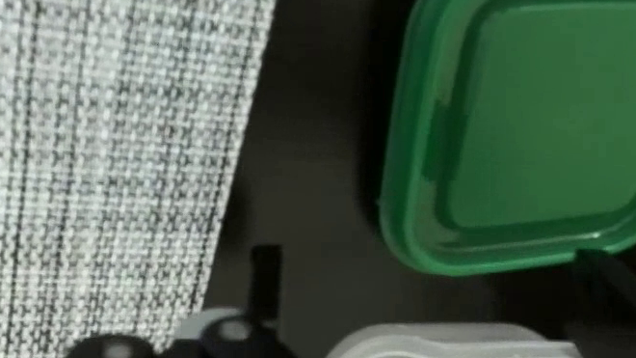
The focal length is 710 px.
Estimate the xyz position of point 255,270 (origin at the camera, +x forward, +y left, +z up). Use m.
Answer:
(0.145, 0.013, -0.019)

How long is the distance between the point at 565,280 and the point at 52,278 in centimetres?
14.4

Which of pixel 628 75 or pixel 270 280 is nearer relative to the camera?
pixel 270 280

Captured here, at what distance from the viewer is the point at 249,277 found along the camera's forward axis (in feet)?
0.566

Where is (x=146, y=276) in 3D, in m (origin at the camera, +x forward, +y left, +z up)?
(0.162, 0.040, -0.023)

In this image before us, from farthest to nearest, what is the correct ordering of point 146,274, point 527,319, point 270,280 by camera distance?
point 527,319 > point 146,274 > point 270,280

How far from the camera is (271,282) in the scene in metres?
0.140

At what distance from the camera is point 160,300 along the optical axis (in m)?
0.166

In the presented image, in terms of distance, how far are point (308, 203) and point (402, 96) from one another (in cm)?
3.4

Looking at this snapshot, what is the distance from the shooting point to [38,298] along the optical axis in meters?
0.155

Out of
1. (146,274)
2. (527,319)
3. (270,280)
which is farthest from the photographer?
(527,319)

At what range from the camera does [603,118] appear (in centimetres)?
17.2

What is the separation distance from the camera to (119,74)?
139 millimetres

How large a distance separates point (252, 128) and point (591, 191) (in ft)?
0.292

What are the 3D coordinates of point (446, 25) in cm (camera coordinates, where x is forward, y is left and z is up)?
(14.7, -2.6, 3.1)

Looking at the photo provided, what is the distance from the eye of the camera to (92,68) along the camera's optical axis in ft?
0.448

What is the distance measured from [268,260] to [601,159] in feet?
0.291

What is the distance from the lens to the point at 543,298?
21.1 centimetres

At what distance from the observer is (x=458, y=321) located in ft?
0.670

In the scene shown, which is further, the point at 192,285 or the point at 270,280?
the point at 192,285

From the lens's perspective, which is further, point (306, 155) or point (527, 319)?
point (527, 319)

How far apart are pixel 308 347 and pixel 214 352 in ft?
0.259
